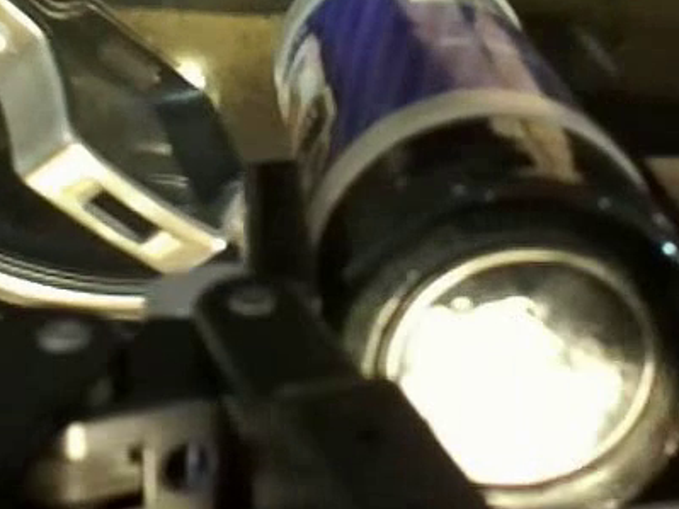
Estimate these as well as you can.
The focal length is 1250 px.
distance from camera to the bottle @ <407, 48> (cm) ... 17.2
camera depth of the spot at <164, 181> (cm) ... 28.5
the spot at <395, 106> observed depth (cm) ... 15.9
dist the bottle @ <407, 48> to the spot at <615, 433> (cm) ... 5.9
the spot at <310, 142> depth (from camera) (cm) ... 16.8
